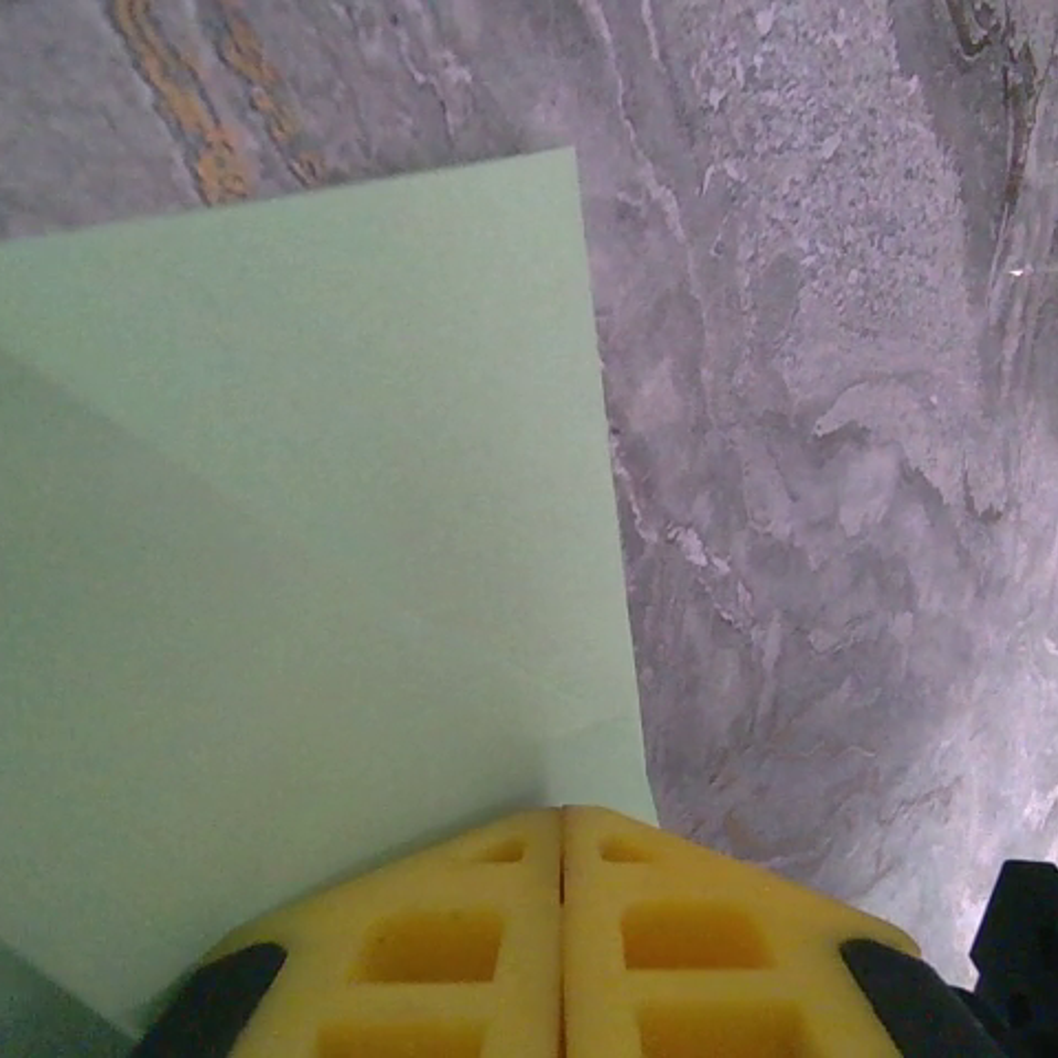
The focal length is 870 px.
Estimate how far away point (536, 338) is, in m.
0.08
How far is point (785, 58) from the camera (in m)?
0.10
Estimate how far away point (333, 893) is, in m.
0.07
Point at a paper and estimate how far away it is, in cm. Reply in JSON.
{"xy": [232, 600], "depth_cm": 6.1}
